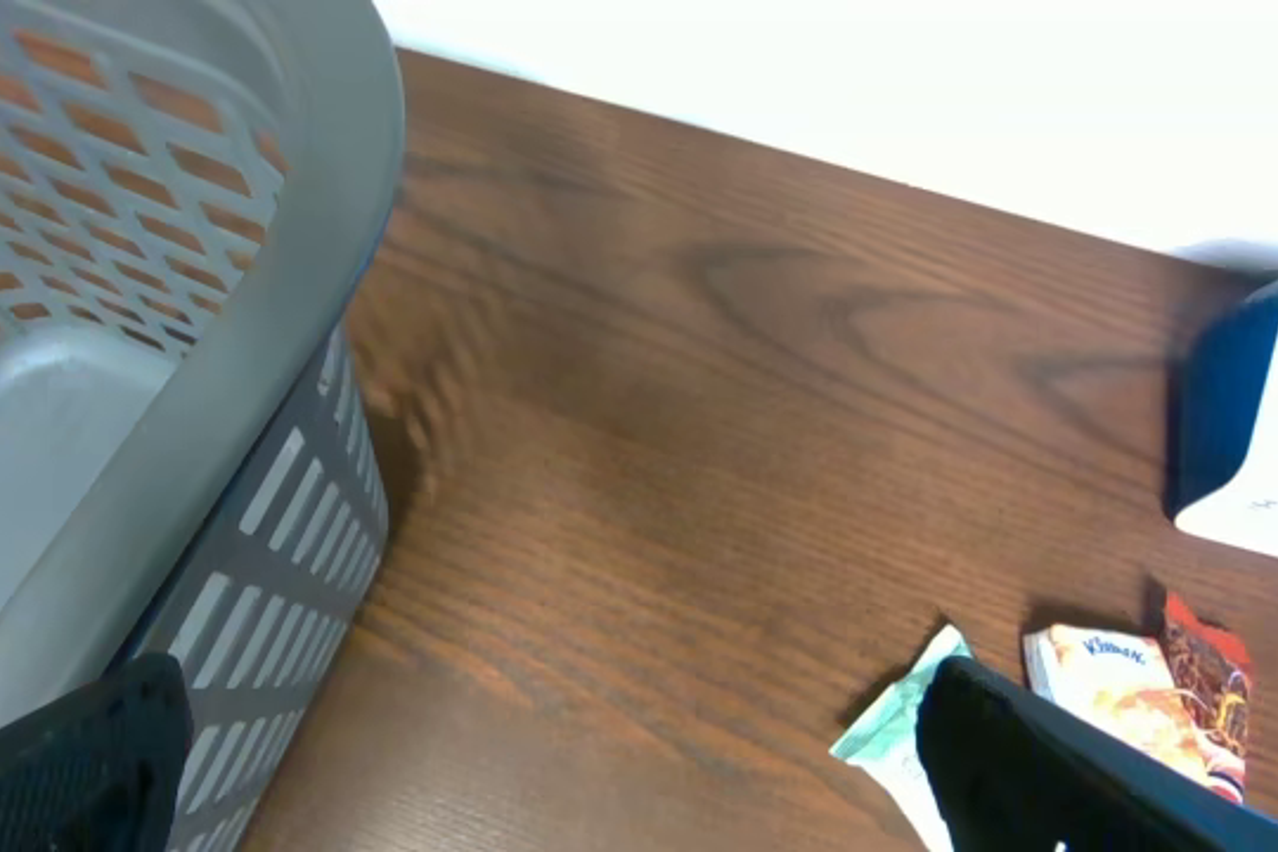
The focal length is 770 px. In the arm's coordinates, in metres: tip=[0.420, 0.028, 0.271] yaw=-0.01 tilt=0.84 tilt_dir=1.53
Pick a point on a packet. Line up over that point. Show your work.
Packet: pixel (1203, 649)
Where the gripper would land: (528, 726)
Error right in the image ≈ 0.308 m
Error up in the image ≈ 0.034 m
Image right, in the arm's axes = (cos(yaw), sin(yaw)) = (cos(-0.01), sin(-0.01)) = (1.000, -0.010)
Image up, in the arm's axes = (-sin(yaw), cos(yaw)) = (0.010, 1.000)
Move = error right * image right + error up * image up = 0.308 * (1.000, -0.010) + 0.034 * (0.010, 1.000) = (0.308, 0.031) m
New position = tip + move = (0.420, 0.028) + (0.308, 0.031) = (0.728, 0.059) m
Length of the move = sqrt(0.308^2 + 0.031^2) = 0.310 m
Lined up before moving (within 0.02 m)? 0.310 >= 0.02, so no
